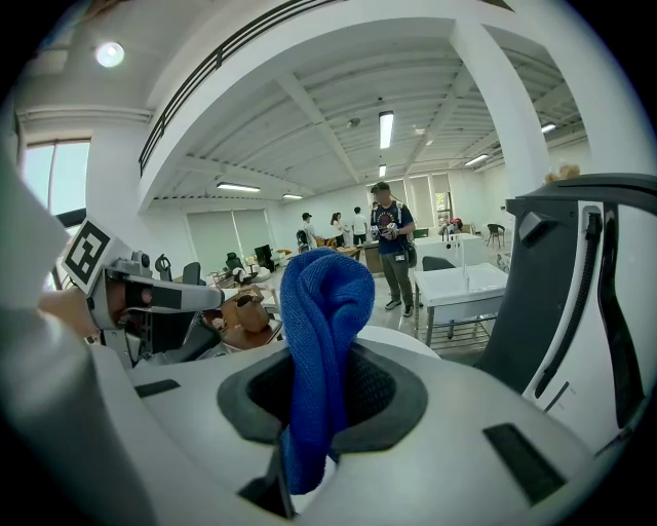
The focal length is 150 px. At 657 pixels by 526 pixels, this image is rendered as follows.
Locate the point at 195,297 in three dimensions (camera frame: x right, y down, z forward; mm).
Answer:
(-131, 38, 126)

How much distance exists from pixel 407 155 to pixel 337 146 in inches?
94.53

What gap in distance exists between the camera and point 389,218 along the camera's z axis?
5.267 feet

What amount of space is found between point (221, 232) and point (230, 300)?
3626 mm

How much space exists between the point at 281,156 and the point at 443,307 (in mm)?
3491

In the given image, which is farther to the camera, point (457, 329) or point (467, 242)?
point (467, 242)

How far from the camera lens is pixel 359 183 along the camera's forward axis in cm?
487.7

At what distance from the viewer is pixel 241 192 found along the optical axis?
4252 millimetres

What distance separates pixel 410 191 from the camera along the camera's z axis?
4.60m

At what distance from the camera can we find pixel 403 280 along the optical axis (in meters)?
1.72

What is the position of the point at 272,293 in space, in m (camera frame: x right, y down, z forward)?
(-0.368, 0.229, 1.017)

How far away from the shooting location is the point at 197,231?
3.51 meters

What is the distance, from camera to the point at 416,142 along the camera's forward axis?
2.79m

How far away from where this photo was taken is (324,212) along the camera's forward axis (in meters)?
5.25

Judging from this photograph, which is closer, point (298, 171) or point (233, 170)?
point (233, 170)

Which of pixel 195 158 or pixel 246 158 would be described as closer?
pixel 195 158

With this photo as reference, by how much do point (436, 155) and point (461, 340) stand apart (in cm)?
491.5
